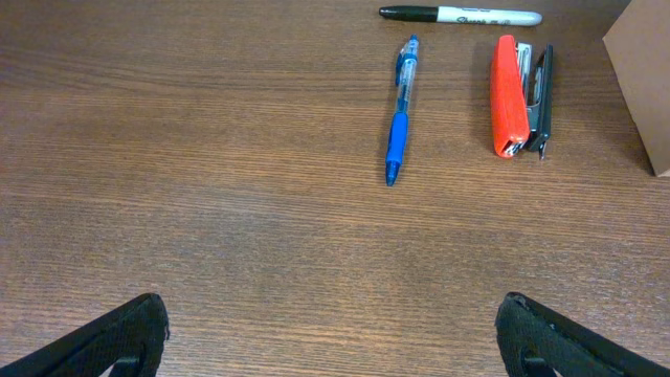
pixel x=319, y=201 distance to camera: 23 cm
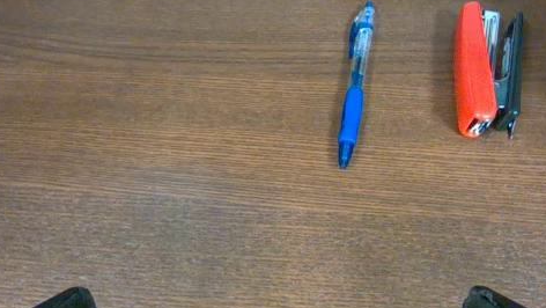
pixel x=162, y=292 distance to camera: 20 cm
